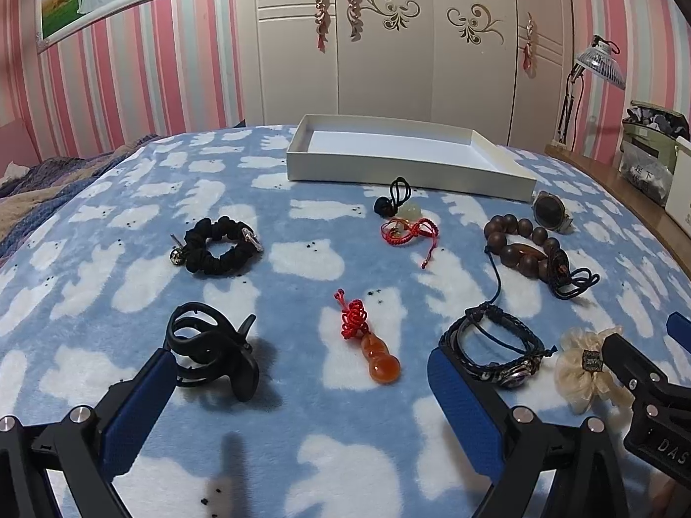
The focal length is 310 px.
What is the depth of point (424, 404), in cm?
13.6
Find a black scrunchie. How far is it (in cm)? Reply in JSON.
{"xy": [194, 255], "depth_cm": 21.8}
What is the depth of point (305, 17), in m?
0.894
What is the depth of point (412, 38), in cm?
90.2
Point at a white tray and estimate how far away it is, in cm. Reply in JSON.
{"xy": [436, 152], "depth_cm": 44.8}
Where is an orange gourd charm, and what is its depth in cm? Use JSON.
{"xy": [384, 366], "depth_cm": 15.2}
